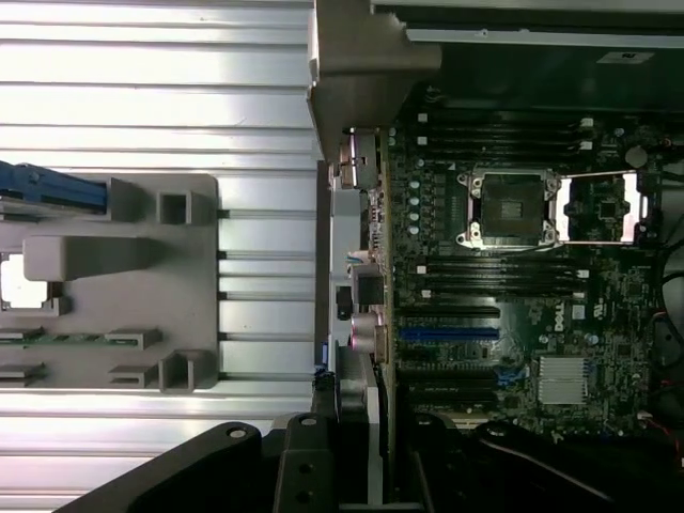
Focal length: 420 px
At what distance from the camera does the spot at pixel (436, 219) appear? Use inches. 15.1 in
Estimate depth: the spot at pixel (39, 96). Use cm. 40.2 cm
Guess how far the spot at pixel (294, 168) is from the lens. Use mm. 405 mm
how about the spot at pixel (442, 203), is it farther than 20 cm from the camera yep
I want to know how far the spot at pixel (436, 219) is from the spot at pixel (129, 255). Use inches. 10.8 in
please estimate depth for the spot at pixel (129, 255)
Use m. 0.363 m
